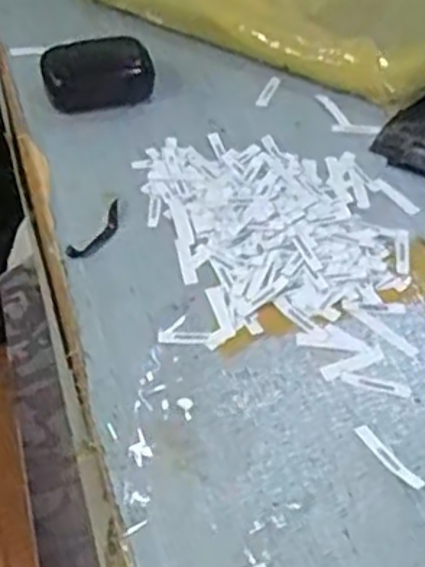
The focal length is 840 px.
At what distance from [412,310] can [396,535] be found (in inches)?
5.47

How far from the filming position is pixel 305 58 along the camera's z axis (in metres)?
0.616

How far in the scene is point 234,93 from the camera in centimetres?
61.3

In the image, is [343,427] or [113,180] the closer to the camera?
[343,427]

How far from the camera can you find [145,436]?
0.422m

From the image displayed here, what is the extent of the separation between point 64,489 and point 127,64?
1.668ft

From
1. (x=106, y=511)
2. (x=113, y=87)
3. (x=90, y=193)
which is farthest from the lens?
(x=113, y=87)

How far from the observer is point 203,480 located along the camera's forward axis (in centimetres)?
41.0

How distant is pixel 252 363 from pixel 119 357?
0.072 meters

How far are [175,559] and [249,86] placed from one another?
0.363 meters

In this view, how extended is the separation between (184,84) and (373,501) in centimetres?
35.0

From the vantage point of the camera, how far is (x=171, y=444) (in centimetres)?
42.1

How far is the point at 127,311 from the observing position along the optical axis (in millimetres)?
472

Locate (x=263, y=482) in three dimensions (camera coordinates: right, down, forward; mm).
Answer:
(25, 96, 412)

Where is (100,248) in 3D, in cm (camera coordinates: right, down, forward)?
(-6.8, -2.1, 50.9)

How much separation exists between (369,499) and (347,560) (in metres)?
0.034

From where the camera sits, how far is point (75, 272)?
495mm

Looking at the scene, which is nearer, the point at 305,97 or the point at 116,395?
the point at 116,395

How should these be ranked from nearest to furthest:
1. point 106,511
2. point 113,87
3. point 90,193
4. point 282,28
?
point 106,511 → point 90,193 → point 113,87 → point 282,28

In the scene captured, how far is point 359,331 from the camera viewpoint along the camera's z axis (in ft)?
1.558

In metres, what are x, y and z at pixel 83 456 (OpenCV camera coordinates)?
(-0.067, 0.089, 0.438)

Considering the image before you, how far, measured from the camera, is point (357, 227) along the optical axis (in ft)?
1.716

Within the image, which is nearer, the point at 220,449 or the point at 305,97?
the point at 220,449
